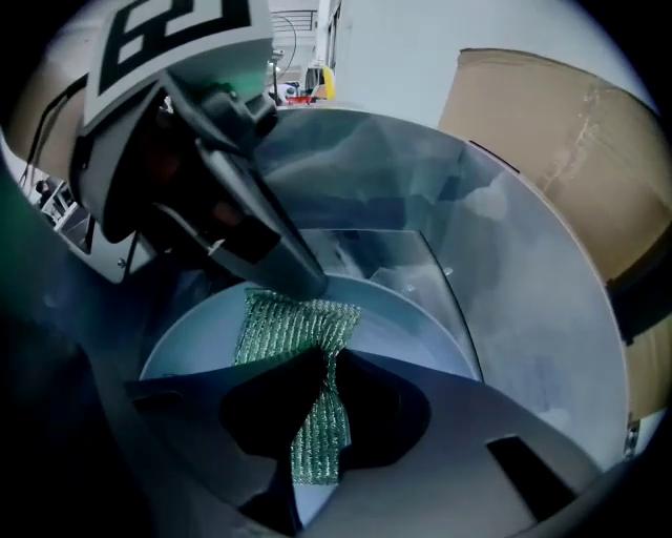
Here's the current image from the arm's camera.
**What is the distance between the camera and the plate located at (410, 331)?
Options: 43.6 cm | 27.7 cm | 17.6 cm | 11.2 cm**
11.2 cm

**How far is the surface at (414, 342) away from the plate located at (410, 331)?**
1.1 cm

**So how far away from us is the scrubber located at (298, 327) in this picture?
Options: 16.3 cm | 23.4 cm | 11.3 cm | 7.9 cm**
11.3 cm

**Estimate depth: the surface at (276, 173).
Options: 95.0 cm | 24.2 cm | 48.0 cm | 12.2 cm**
12.2 cm

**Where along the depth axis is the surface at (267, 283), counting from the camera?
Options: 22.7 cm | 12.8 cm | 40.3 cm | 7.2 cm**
7.2 cm

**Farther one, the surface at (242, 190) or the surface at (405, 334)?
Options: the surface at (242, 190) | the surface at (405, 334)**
the surface at (405, 334)

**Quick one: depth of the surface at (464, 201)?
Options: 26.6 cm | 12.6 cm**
12.6 cm

